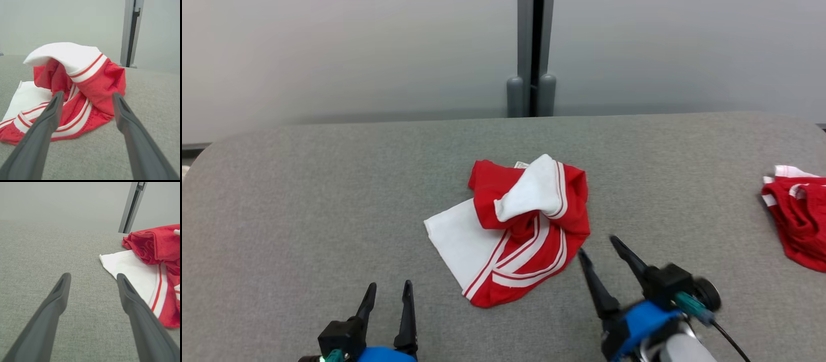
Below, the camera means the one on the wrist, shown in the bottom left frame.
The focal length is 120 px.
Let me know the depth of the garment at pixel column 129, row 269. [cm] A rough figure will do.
22 cm.
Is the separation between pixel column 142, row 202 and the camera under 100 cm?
Yes.
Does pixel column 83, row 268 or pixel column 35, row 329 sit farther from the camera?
Pixel column 83, row 268.
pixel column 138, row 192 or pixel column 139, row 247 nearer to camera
Pixel column 139, row 247.
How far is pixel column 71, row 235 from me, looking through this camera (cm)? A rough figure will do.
31 cm.
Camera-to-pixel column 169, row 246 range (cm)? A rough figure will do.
18 cm.
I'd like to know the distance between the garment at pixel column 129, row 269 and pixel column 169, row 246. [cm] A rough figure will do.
7 cm.
